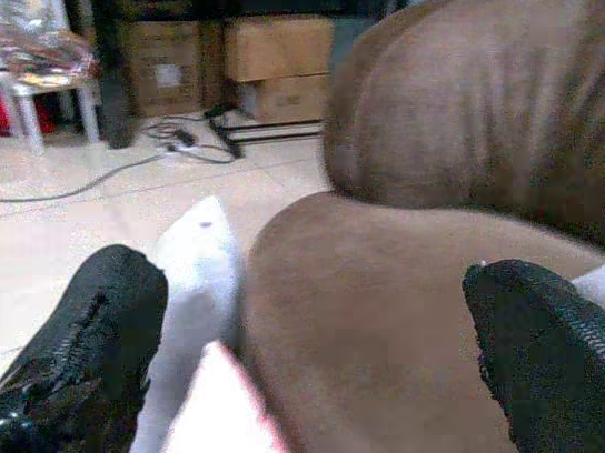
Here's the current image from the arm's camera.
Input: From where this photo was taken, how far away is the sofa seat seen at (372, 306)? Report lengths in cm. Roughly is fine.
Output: About 47 cm.
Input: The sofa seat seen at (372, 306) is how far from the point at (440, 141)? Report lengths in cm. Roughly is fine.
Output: About 32 cm.
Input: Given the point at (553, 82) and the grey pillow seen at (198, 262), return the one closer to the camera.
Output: The grey pillow seen at (198, 262).
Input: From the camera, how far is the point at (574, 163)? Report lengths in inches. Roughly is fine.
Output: About 26 in.
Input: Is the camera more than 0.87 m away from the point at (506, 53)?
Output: No.
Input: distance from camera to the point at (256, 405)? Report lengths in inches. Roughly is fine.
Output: About 17 in.
